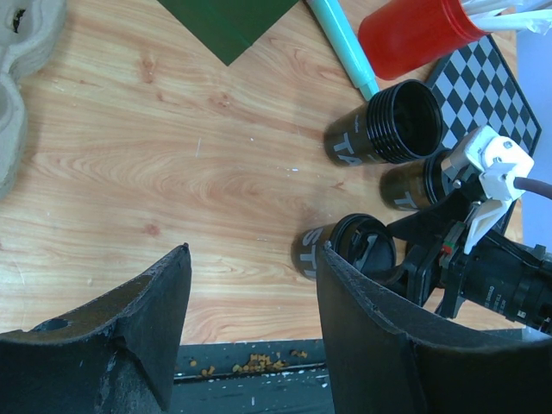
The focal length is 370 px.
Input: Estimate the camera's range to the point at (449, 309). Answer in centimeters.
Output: 30.1 centimeters from the camera.
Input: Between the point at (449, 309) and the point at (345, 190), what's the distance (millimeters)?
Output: approx 252 millimeters
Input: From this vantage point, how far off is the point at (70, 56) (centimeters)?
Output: Roughly 34.8 centimeters from the viewpoint.
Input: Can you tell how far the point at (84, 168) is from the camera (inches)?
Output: Around 13.6 inches.
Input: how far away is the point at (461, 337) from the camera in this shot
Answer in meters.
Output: I'd estimate 0.067 meters.
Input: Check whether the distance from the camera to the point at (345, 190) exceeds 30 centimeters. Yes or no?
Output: Yes.
